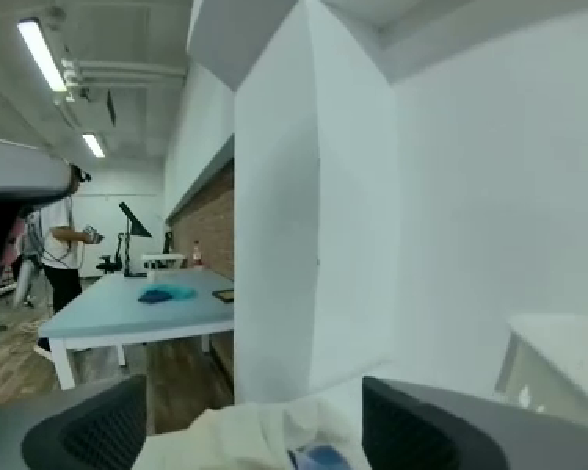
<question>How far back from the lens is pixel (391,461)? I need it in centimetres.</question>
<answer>5.8 centimetres.</answer>
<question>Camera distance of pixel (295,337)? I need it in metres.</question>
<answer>0.382 metres.</answer>
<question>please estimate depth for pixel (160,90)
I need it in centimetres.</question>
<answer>260.7 centimetres.</answer>
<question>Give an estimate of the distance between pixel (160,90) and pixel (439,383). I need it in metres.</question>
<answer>3.697 metres.</answer>
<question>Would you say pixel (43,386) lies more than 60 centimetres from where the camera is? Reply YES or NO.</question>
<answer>YES.</answer>
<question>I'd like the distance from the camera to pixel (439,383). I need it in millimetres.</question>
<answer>343 millimetres.</answer>
